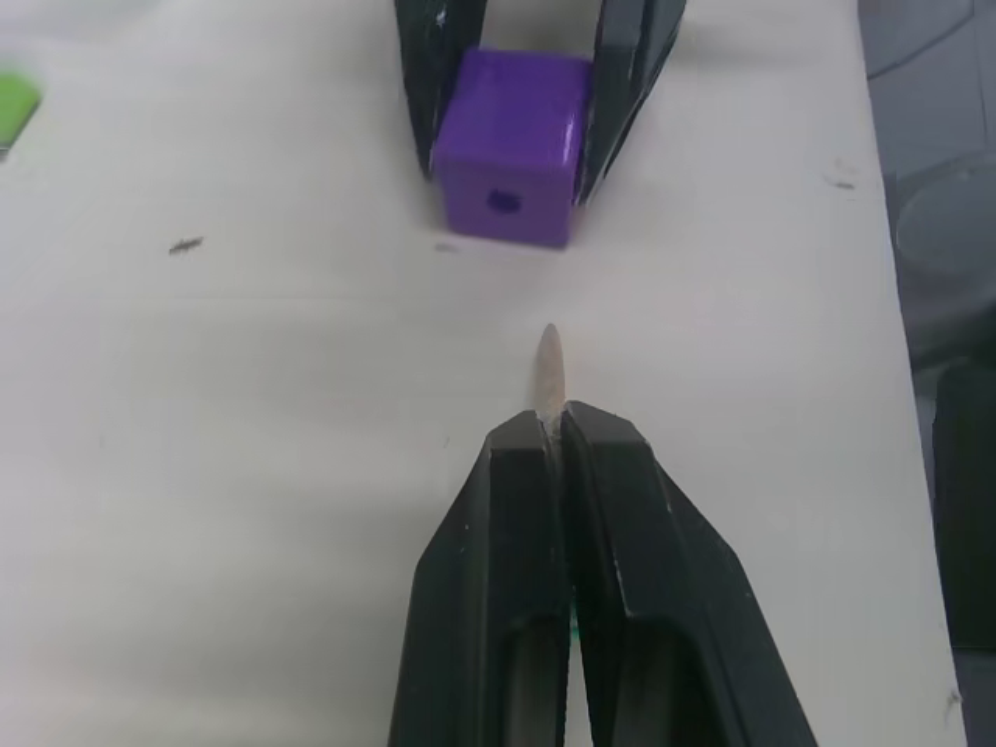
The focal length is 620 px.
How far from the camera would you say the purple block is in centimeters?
It's roughly 12.1 cm from the lens.

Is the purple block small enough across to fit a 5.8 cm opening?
Yes.

